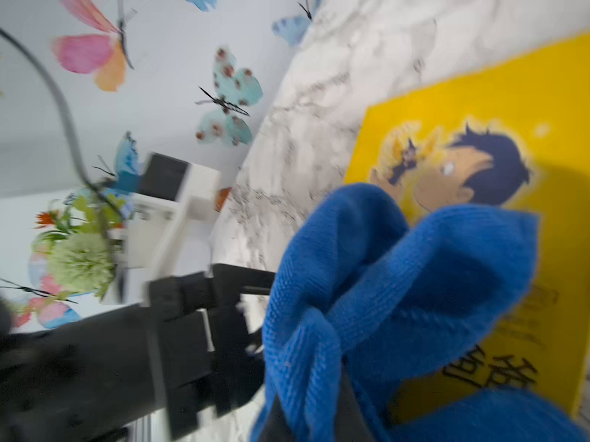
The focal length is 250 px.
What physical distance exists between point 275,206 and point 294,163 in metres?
0.054

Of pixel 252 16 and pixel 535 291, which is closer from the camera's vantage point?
pixel 535 291

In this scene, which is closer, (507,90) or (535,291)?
(535,291)

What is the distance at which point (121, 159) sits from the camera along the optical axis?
41.0 centimetres

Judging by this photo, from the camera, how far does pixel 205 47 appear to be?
0.397 m

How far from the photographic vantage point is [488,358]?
10.0 cm

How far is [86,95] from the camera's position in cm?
36.4

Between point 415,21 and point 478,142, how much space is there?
6.05 inches

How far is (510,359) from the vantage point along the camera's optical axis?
95 mm

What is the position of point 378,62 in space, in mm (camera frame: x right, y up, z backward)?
(82, 144, -236)

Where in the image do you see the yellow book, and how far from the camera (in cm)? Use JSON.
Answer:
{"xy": [583, 153], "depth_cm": 9.3}

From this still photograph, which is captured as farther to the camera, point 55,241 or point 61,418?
point 55,241

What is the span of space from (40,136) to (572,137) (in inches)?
21.37

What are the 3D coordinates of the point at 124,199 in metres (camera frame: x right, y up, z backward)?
(-0.241, 0.029, -0.363)

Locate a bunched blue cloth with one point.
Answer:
(391, 287)

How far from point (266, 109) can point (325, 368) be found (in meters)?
0.472

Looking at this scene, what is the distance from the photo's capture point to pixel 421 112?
15.7 centimetres

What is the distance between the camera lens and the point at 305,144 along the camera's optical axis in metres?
0.292

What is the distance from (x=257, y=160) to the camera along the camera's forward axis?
38.4cm
